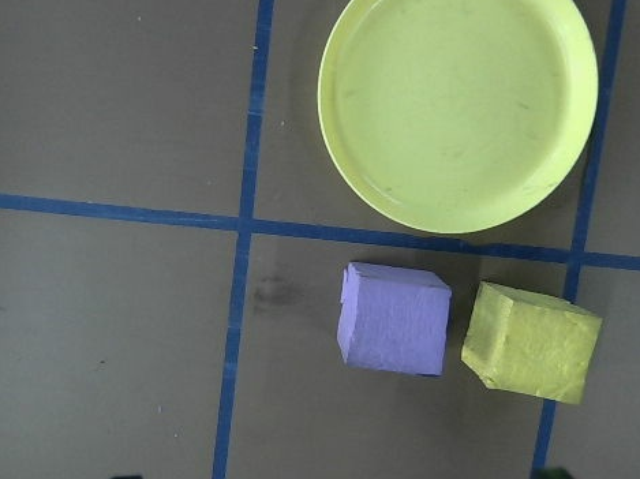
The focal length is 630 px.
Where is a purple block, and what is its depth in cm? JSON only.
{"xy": [396, 306], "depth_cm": 39.3}
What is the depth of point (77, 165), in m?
0.433
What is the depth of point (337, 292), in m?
0.450
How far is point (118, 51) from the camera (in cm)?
42.2
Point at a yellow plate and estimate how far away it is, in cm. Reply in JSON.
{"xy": [460, 70], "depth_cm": 42.5}
